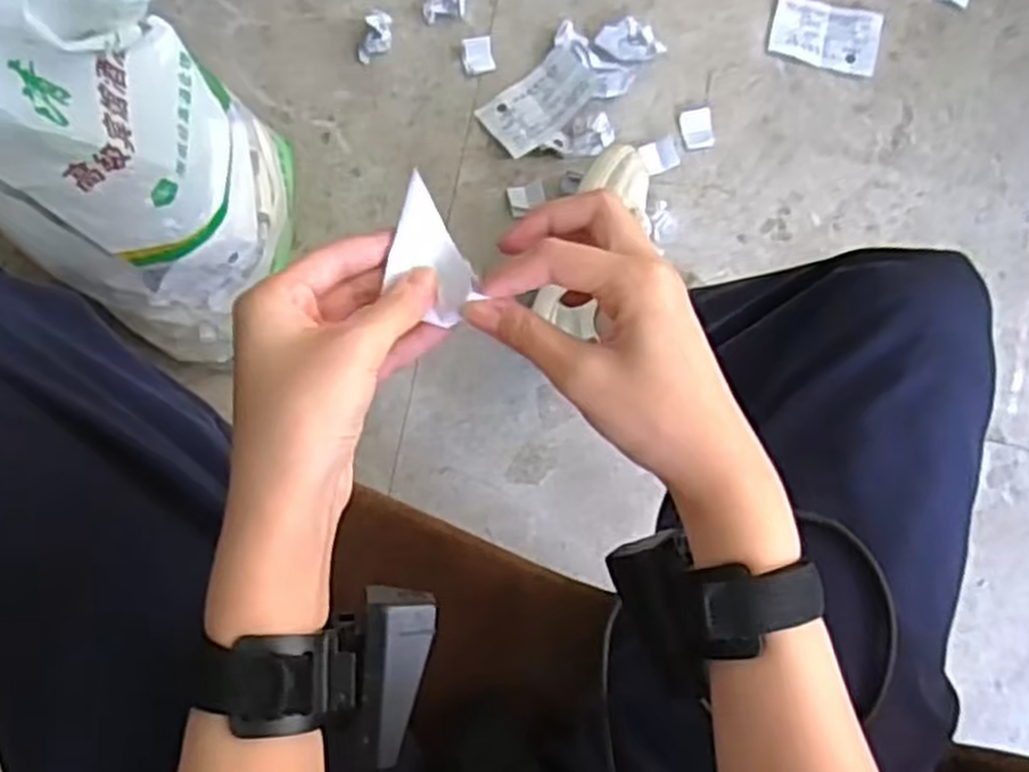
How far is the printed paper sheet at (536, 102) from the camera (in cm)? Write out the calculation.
Edges: (494, 141), (588, 64)
Real span: about 13.7 cm
Apparent span = sqrt((588 - 494)^2 + (141 - 64)^2) = 122 px
Focal length: about 850 px
Depth = focal length * real span / apparent span = 850 * 13.7 / 122 = 95.5 cm
